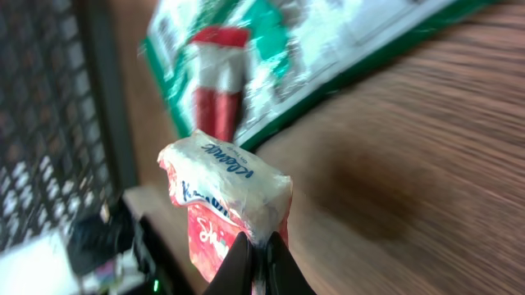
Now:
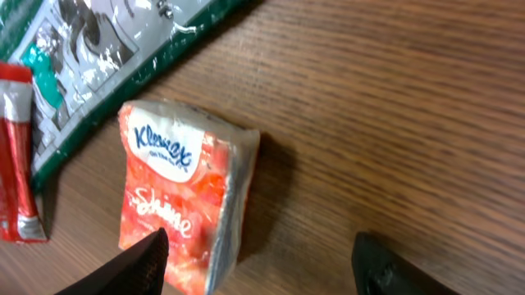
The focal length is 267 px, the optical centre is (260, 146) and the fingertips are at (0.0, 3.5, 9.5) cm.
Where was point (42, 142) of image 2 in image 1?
[250, 117]
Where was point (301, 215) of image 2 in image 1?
out of view
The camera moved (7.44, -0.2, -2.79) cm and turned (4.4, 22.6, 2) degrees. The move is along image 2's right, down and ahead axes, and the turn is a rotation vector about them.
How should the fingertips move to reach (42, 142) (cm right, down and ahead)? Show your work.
Match in image 1: (250, 117)
Lens distortion: small
With the camera's turn undone = (250, 117) rotated by (-4.4, -22.6, -2) degrees = (137, 138)
Parallax in x = 137 - 42 = 95 px
Pixels from centre = 137 - 260 = -123 px
Depth = (focal length · move right - pixels from centre · move ahead) / parallax = (267 · 7.44 - (-123) · (-2.79)) / 95 = (1986.48 - 343.17) / 95 = 1643.31 / 95 = 17.3 cm
Right of the camera ≈ -14.3 cm
Down from the camera ≈ -0.3 cm
From the fingertips = (right, down, depth) - fingertips = (-14.3, -0.3, 17.3) - (0.0, 3.5, 9.5) = (-14.3, -3.8, 7.8) cm
If I closed now, would that point be between the fingertips? no
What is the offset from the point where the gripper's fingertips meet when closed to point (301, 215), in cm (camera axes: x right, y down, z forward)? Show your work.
Match in image 1: out of view, so can't triangulate
Depth ≈ 10.9 cm
Right of the camera = (x - centre x) · depth / focal length = (301 - 260) · 10.9 / 267 = 1.7 cm
Down from the camera = (y - centre y) · depth / focal length = (215 - 146) · 10.9 / 267 = 2.8 cm
From the fingertips = (right, down, depth) - fingertips = (1.7, 2.8, 10.9) - (0.0, 3.5, 9.5) = (1.7, -0.7, 1.4) cm
If I closed now, would that point be between the fingertips? no
